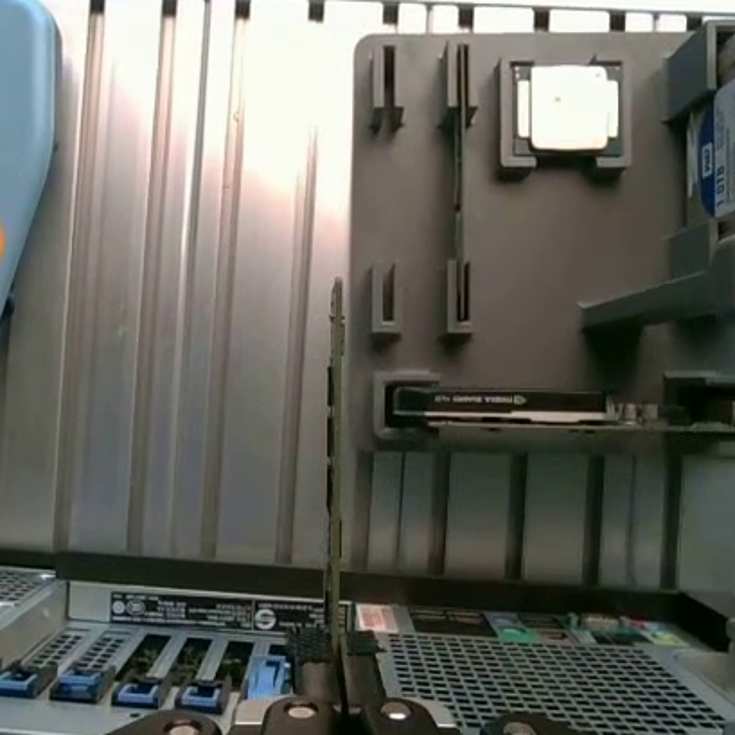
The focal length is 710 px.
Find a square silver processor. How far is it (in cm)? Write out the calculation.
Pixel: (566, 101)
Opposite edges: (518, 108), (619, 108)
Apparent size = 619 - 518 = 101 px
Physical size ~ 5.0 cm
Distance from the camera = focal length * physical size / apparent size = 710 * 5.0 / 101 = 35.1 cm
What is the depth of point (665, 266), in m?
0.359
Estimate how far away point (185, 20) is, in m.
0.380
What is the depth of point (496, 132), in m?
0.364
